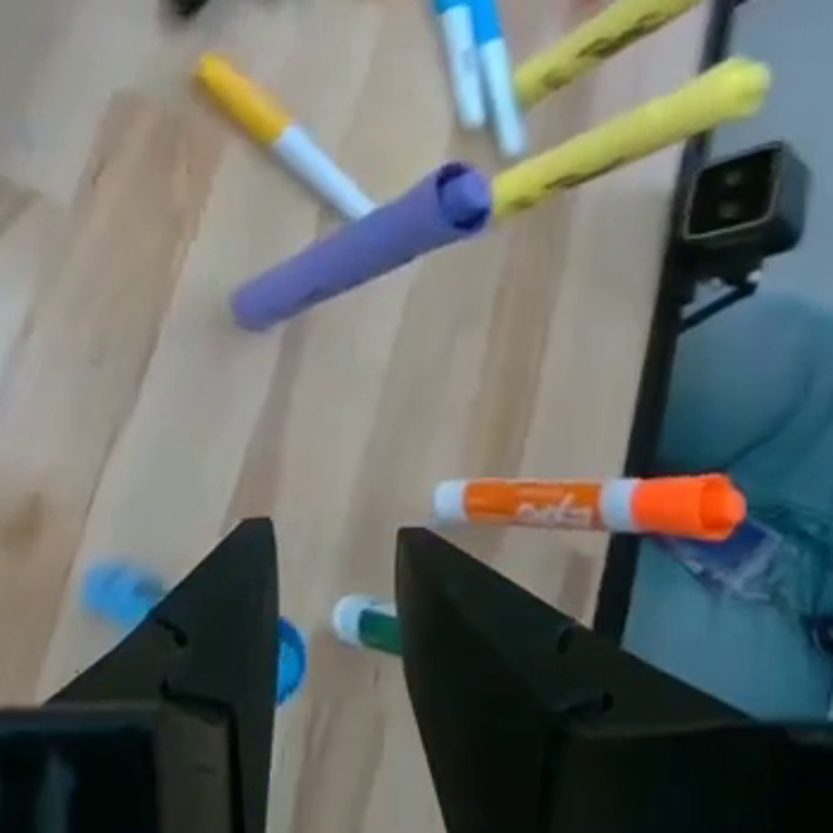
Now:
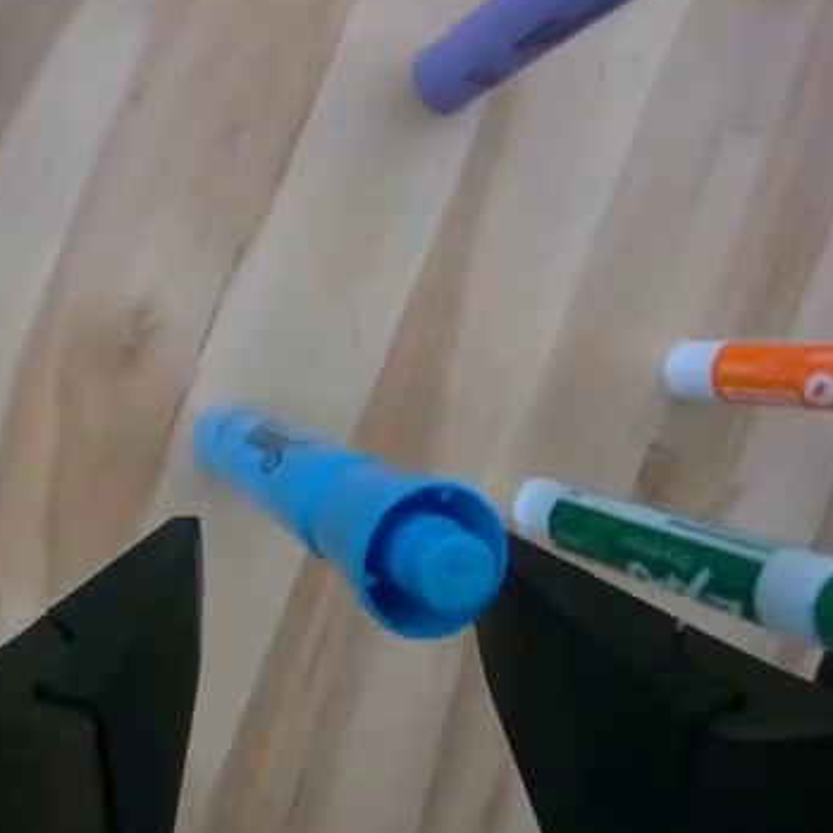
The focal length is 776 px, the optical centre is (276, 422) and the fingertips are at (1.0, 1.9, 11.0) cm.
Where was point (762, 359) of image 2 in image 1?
[490, 493]
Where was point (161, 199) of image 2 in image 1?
[49, 406]
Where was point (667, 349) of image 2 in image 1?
[434, 487]
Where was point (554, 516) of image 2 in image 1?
[361, 622]
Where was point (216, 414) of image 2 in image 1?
[100, 570]
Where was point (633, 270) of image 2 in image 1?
[403, 434]
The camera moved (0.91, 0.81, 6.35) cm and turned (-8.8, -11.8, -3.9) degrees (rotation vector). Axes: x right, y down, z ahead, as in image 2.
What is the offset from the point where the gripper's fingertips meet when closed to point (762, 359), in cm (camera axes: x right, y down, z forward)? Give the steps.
In image 1: (490, 493)
Lens distortion: small
With the camera's turn undone = (490, 493) rotated by (8.8, 11.8, 3.9) degrees = (672, 395)
Disparity in x = 672 - 762 = -90 px
Pixels from centre = 672 - 276 = 396 px
Depth = (focal length * move right - pixels from centre * move ahead) / disparity = (776 * 0.91 - 396 * 6.35) / (-90) = (706.16 - 2514.6) / (-90) = -1808.44 / (-90) = 20.1 cm
Right of the camera: about 12.8 cm
Down from the camera: about -1.7 cm
Offset = (right, down, depth) - fingertips = (12.8, -1.7, 20.1) - (1.0, 1.9, 11.0) = (11.8, -3.6, 9.1) cm
If I closed now, would that point be between the fingertips? no
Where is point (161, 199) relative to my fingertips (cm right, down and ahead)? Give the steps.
In image 1: (49, 406)
Lens distortion: small
With the camera's turn undone = (49, 406) rotated by (8.8, 11.8, 3.9) degrees = (218, 278)
Disparity in y = 278 - 199 = 79 px
Pixels from centre = 278 - 422 = -144 px
Depth = (focal length * move down - pixels from centre * move ahead) / disparity = (776 * 0.81 - (-144) * 6.35) / 79 = (628.56 - (-914.4)) / 79 = 1542.96 / 79 = 19.5 cm
Right of the camera = (x - centre x) * depth / focal length = (161 - 276) * 19.5 / 776 = -2.9 cm
Down from the camera = (y - centre y) * depth / focal length = (199 - 422) * 19.5 / 776 = -5.6 cm
Offset = (right, down, depth) - fingertips = (-2.9, -5.6, 19.5) - (1.0, 1.9, 11.0) = (-3.9, -7.5, 8.5) cm
If I closed now, would that point be between the fingertips? no
